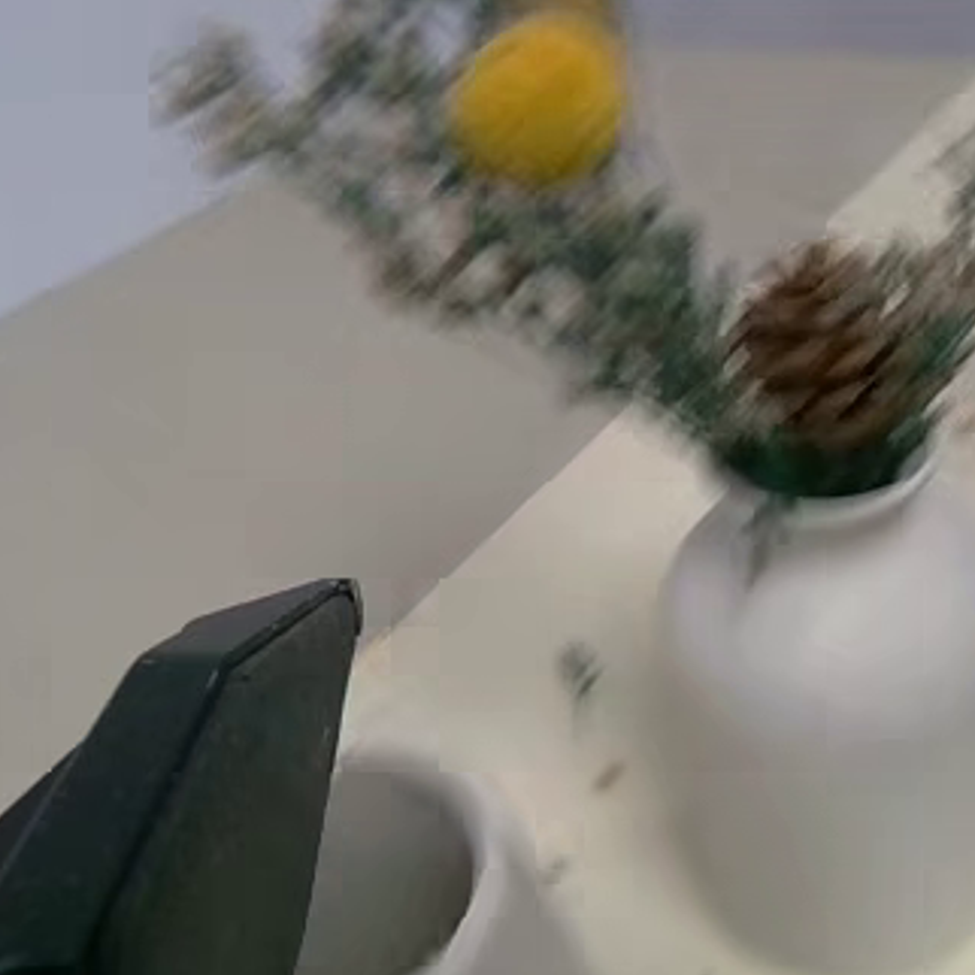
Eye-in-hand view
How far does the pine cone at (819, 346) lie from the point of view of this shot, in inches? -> 8.3 in
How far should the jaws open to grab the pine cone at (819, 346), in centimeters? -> 2.7 cm
